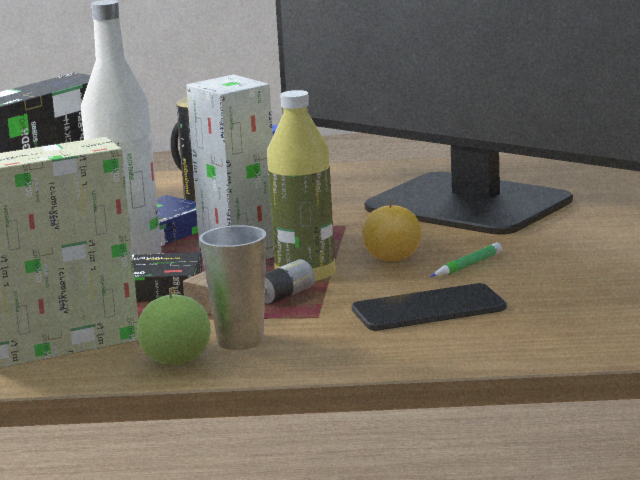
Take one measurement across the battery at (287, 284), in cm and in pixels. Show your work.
Real size ≈ 3.1 cm
Edges: (280, 267), (291, 294)
Size in the image = √((291 - 280)² + (294 - 267)²) = 29 px
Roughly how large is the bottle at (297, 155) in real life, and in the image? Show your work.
Real size ≈ 18.5 cm
Edges: (294, 90), (304, 259)
Size in the image = √((304 - 294)² + (259 - 90)²) = 169 px
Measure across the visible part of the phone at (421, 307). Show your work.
Real size ≈ 15.2 cm
Edges: (358, 317), (498, 295)
Size in the image = √((498 - 358)² + (317 - 295)²) = 142 px
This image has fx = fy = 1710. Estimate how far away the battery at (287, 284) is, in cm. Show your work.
Depth = focal length × real size / size in the image = 1710 × 3.1 / 29 = 182.8 cm
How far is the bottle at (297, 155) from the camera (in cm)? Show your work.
Depth = focal length × real size / size in the image = 1710 × 18.5 / 169 = 187.2 cm
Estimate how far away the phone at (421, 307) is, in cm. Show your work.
Depth = focal length × real size / size in the image = 1710 × 15.2 / 142 = 183.0 cm
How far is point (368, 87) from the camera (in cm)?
215.2
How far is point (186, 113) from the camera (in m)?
2.136
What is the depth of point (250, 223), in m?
1.930
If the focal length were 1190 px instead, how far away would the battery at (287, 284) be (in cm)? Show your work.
Depth = focal length × real size / size in the image = 1190 × 3.1 / 29 = 127.2 cm
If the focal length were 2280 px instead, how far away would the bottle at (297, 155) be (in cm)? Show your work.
Depth = focal length × real size / size in the image = 2280 × 18.5 / 169 = 249.6 cm
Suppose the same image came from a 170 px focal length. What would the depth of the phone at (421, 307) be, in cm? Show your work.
Depth = focal length × real size / size in the image = 170 × 15.2 / 142 = 18.2 cm
